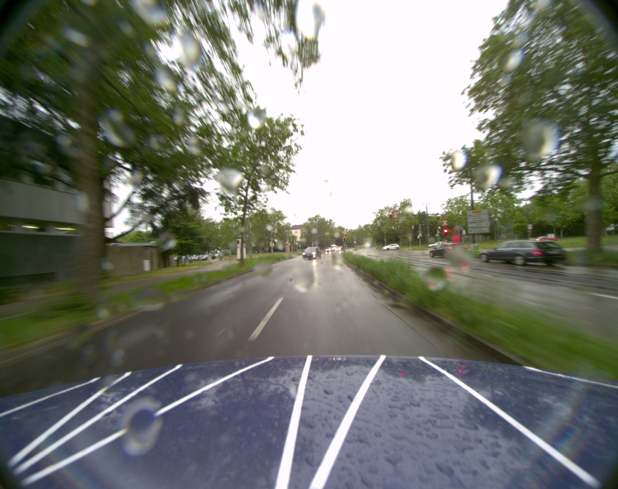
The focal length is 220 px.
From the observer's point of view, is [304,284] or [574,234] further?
[574,234]

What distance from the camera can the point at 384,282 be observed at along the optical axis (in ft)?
25.6

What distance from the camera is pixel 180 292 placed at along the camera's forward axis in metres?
8.33

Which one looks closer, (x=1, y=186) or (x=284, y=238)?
(x=1, y=186)

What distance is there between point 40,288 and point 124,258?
6.14 meters

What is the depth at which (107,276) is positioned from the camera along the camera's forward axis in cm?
606

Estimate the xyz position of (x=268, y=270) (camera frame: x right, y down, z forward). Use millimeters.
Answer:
(-3221, 1810, 16667)

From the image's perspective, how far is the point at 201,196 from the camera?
1531 cm

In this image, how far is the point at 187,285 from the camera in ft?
30.8

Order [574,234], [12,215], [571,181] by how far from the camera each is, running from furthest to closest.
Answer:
[574,234] > [571,181] > [12,215]

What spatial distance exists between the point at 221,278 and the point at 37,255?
1081 centimetres

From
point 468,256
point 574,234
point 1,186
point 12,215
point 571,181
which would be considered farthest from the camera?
point 574,234

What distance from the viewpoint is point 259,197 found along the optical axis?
1826 cm

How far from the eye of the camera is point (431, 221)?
65.6 m

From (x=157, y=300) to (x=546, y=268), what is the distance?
64.3 feet

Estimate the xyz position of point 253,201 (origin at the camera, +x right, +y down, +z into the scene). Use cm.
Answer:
(-435, -343, 1660)

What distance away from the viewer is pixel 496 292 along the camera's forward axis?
76.4 feet

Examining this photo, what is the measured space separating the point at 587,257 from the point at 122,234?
2789 centimetres

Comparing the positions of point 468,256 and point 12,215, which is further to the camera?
point 468,256

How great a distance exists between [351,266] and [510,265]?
31.8ft

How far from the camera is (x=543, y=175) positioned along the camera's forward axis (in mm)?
17453

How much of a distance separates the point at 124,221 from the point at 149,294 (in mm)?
7277

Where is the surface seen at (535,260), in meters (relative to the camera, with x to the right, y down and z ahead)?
(12.31, 0.75, 11.85)
